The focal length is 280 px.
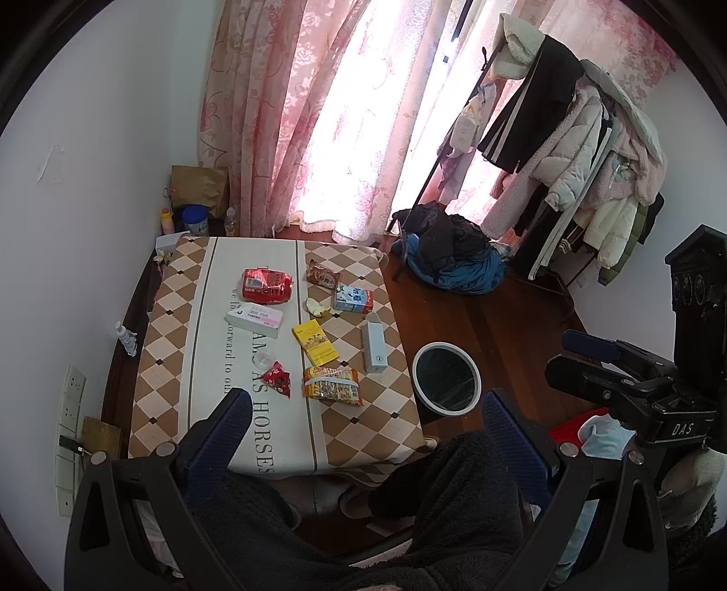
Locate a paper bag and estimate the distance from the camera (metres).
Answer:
(199,186), 1.061 metres

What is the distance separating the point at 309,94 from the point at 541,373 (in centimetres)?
175.7

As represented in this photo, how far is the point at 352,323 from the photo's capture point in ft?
2.070

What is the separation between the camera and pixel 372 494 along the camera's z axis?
0.611 meters

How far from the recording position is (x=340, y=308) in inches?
25.11

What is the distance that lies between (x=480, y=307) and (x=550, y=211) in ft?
2.198

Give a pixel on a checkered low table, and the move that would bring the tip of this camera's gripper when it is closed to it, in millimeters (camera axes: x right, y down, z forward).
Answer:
[204,318], offset (-343, -13, 396)

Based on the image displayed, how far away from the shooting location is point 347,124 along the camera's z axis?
1024 millimetres

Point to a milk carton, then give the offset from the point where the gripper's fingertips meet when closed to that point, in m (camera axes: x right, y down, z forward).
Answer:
[353, 299], offset (-0.026, -0.054, 0.501)

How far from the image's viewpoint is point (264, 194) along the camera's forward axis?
3.509ft

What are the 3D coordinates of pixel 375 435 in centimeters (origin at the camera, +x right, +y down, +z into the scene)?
(2.0, 23.9, 48.5)

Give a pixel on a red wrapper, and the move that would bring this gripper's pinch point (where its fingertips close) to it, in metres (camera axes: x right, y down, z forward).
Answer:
[278, 379], offset (-0.155, 0.093, 0.343)

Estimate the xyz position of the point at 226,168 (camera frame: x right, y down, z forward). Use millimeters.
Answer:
(-655, -659, 1080)

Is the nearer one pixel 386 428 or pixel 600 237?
pixel 386 428

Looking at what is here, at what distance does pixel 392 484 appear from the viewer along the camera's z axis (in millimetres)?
558

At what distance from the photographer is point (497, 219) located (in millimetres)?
1177

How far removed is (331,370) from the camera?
51.7 cm

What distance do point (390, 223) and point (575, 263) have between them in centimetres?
145.9

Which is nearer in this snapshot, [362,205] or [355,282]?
[355,282]

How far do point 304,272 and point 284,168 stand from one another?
66.4cm

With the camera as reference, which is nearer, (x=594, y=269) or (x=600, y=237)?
(x=600, y=237)

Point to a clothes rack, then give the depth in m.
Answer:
(567, 136), 0.764 m

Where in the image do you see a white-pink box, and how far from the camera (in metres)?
[255, 318], 0.528 metres
